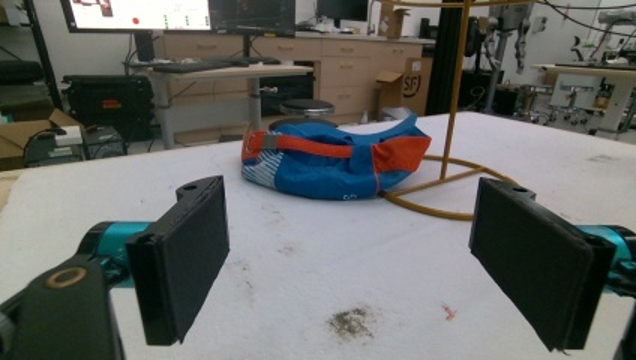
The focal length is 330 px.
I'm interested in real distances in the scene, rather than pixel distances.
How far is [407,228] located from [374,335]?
0.114m

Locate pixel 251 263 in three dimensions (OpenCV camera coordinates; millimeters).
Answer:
(-44, 55, 215)

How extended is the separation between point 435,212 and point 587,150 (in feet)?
1.210

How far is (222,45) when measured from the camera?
242.3 cm

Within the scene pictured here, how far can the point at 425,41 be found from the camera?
352.5 centimetres

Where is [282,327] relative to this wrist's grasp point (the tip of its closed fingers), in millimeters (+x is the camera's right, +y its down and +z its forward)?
(-28, 69, 54)

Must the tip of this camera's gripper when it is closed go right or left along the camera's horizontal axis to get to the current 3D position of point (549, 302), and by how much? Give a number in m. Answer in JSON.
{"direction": "right", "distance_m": 0.040}

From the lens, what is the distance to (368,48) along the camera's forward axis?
3.141 metres

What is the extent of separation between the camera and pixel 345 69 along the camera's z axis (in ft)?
10.113

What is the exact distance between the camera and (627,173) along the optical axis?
39.7 cm

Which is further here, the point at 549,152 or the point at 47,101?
the point at 47,101

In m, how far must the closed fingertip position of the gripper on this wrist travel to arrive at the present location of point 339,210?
0.174

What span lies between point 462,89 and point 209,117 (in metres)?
3.307

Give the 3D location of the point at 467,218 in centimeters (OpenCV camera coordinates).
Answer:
(12.6, 3.2, 27.4)

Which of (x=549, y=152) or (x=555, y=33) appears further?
(x=555, y=33)

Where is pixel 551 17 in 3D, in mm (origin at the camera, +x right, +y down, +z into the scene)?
(2726, -1905, 3776)

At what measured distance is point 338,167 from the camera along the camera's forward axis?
330 mm

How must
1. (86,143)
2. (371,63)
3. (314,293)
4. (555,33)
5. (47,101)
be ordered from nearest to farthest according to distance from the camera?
(314,293) → (86,143) → (47,101) → (371,63) → (555,33)

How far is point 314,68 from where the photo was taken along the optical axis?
113.78 inches

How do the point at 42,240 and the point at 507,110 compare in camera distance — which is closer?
the point at 42,240

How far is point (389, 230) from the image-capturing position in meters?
0.260

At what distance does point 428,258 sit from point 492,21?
3635mm

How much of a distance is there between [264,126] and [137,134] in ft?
3.230

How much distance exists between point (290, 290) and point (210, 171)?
8.19 inches

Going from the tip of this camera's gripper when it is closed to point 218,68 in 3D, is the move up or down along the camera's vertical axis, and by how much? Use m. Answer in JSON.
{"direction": "up", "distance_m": 0.530}

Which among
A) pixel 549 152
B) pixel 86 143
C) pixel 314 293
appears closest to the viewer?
pixel 314 293

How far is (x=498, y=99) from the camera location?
153.07 inches
